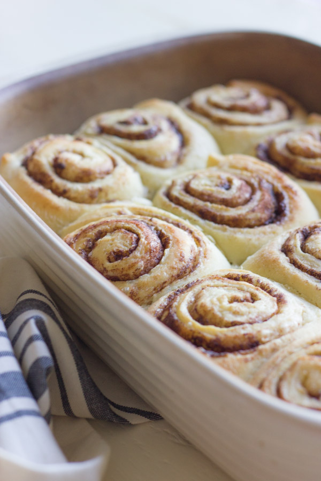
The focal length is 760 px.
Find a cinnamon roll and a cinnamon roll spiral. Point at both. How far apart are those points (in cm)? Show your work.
Cinnamon roll: pixel (230, 312), depth ≈ 36.0 cm
Cinnamon roll spiral: pixel (144, 249), depth ≈ 39.8 cm
Difference across the image ≈ 5.1 cm
Depth difference = 39.8 - 36.0 = 3.8 cm
Straight-line distance = √(difference across the image² + depth difference²) = √(5.1² + 3.8²) = 6.4 cm
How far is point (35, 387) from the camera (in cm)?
35.2
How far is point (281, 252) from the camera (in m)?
0.414
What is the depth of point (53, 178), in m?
0.469
